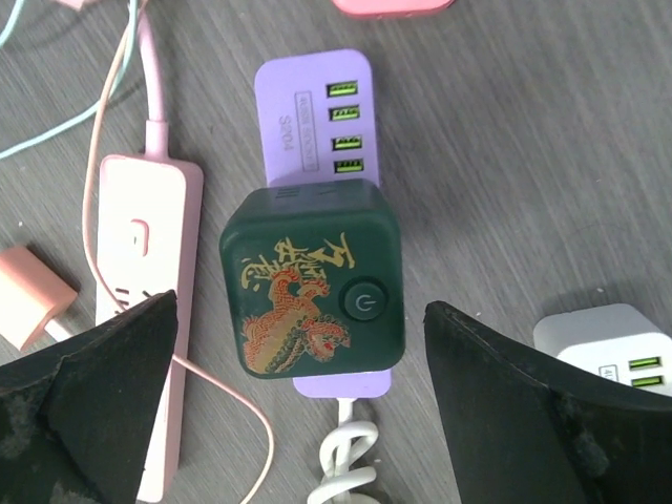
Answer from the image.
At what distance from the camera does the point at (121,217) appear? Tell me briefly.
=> Around 0.213 m.
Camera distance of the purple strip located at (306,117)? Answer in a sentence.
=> Its depth is about 0.189 m.
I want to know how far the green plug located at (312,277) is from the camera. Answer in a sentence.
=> I'd estimate 0.140 m.
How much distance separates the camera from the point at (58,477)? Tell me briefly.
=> Estimated at 0.077 m.
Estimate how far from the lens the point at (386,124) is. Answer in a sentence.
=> That's 0.216 m.
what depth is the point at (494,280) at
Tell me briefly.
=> Close to 0.232 m.
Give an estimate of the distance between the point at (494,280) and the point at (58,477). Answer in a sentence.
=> It comes to 0.203 m.
